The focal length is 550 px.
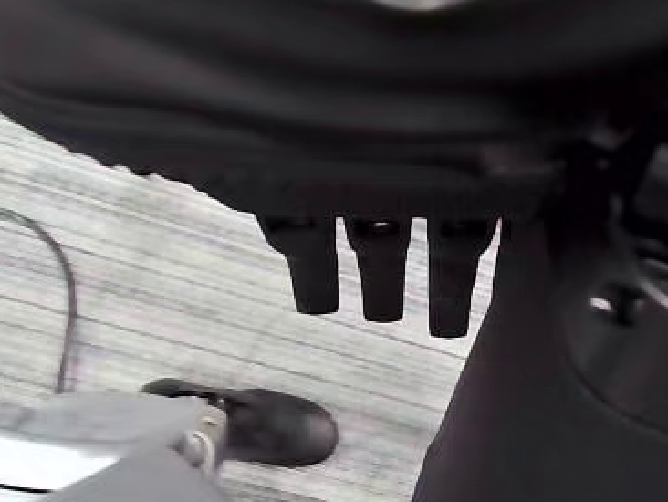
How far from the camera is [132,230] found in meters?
0.660

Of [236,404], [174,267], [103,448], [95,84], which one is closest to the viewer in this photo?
[95,84]

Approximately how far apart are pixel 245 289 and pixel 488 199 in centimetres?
58.0

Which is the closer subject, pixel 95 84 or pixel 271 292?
pixel 95 84

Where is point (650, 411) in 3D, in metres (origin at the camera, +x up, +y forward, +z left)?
(-0.020, 0.064, -0.041)

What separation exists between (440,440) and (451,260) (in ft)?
0.136

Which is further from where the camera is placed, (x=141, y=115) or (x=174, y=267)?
(x=174, y=267)

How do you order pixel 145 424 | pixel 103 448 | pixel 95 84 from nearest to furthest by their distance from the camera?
pixel 95 84 < pixel 103 448 < pixel 145 424

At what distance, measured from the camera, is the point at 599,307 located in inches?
2.61

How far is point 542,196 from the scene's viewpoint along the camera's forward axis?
0.073 m

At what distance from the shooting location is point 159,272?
0.648 m

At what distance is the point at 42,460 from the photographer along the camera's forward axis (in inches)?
10.45

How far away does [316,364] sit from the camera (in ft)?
2.039

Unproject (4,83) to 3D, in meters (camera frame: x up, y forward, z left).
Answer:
(0.019, 0.077, 0.038)

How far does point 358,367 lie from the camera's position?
621 millimetres

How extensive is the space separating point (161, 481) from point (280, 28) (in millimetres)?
171

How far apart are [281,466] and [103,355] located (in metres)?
0.222

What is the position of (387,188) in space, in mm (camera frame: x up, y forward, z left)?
(8, 77, -8)

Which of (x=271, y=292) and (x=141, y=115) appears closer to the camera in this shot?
(x=141, y=115)

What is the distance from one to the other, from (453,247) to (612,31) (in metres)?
0.070

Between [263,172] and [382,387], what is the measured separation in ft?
1.863

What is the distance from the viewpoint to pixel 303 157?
7.1 cm

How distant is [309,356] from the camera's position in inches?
24.55
